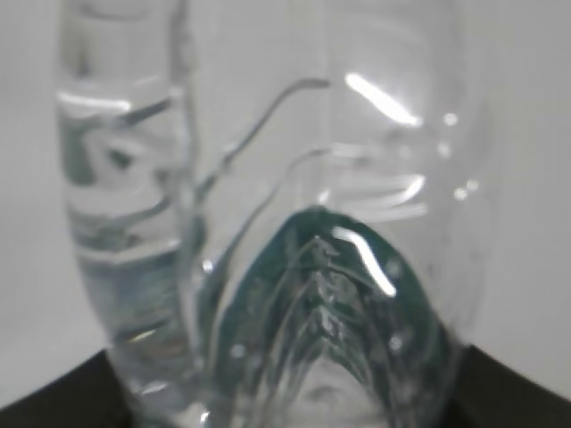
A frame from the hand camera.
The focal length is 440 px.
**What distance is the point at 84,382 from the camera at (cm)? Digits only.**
7.0

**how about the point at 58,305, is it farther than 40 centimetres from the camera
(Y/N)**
N

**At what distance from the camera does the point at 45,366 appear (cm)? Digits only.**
24.7

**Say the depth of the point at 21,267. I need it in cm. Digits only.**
22.5

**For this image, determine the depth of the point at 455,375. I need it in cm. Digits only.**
7.2

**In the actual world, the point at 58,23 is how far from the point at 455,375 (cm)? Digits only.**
25.0

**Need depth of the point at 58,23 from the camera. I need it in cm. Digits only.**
23.3

